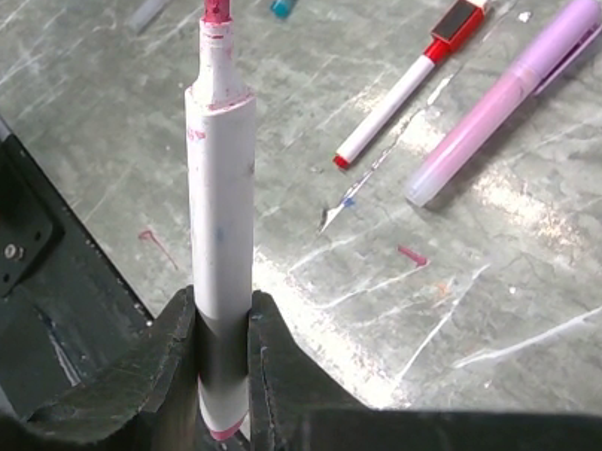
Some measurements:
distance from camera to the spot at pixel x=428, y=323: 28.3 centimeters
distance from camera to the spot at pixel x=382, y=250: 30.2 centimeters
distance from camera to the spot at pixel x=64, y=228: 40.1 centimeters
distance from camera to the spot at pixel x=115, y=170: 39.5 centimeters
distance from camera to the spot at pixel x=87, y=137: 41.5 centimeters
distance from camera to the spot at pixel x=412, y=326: 28.6 centimeters
